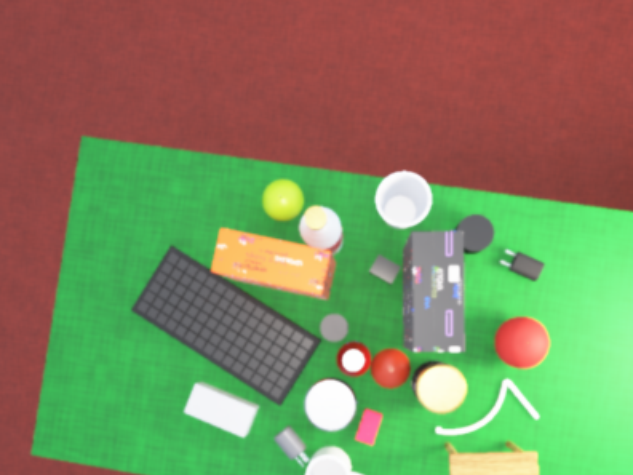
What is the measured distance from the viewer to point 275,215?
3.679 ft

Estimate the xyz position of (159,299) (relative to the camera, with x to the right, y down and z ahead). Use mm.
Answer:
(-264, 106, 1148)

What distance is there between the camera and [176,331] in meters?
1.14

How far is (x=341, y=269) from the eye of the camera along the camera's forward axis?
1.15 m

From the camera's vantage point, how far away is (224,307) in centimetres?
113.9

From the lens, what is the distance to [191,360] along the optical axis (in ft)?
3.77

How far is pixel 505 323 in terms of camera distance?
1072 mm

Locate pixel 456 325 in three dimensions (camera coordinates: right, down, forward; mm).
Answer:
(186, 118, 908)

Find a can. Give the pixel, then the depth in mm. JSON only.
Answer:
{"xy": [438, 386], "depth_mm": 1008}

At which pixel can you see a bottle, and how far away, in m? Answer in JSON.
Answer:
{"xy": [354, 359], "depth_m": 1.011}

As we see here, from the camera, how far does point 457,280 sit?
91.6cm

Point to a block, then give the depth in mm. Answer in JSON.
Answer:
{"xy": [221, 408], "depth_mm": 1092}

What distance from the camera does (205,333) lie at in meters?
1.14
